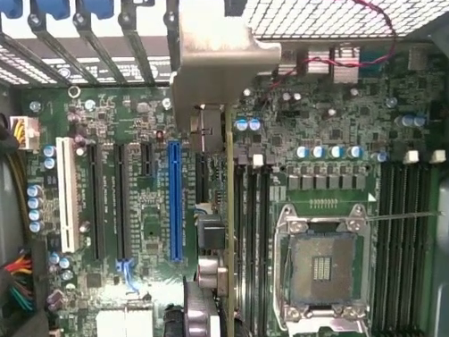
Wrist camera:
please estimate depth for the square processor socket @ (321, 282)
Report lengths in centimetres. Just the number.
28.0
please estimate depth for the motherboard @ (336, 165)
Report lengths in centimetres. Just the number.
27.0
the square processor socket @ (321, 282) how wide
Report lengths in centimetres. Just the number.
4.8
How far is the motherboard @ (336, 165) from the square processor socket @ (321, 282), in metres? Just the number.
0.092
